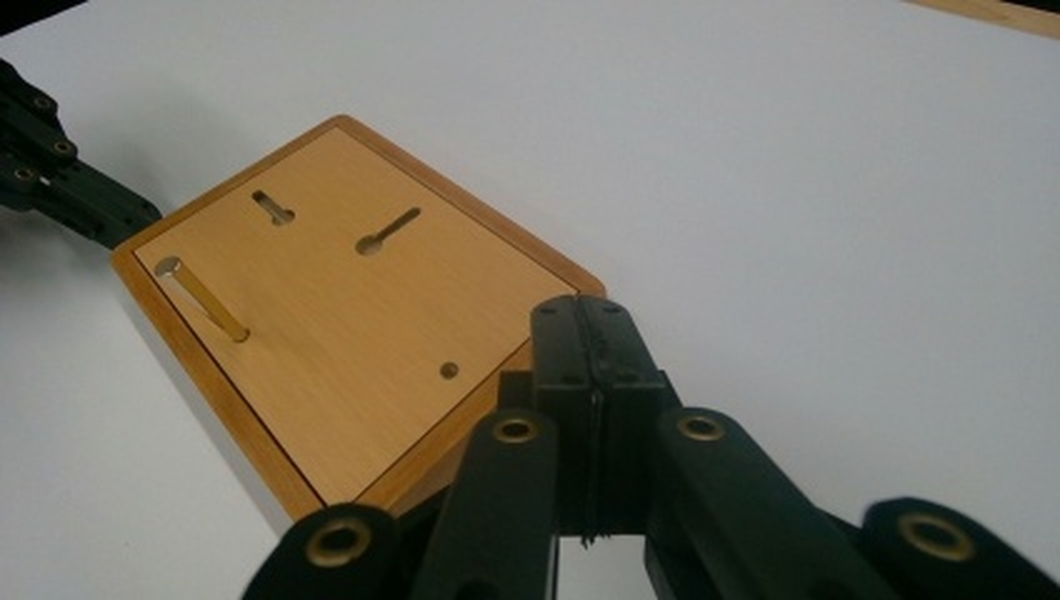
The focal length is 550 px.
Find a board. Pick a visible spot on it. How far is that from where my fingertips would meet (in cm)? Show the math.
Where the fingertips would meet: pixel (572, 331), depth: about 11.2 cm
Board: pixel (338, 311), depth: about 19.3 cm
Ahead = object depth - fingertip depth = 19.3 - 11.2 = 8.1 cm
Right of the fingertips: about -7.6 cm
Down from the fingertips: about -0.2 cm
Straight-line distance = sqrt(ahead^2 + right^2 + down^2) = sqrt(8.1^2 + (-7.6)^2 + (-0.2)^2) = 11.1 cm
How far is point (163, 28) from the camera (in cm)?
37.6
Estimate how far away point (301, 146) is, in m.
0.250
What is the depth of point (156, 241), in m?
0.223
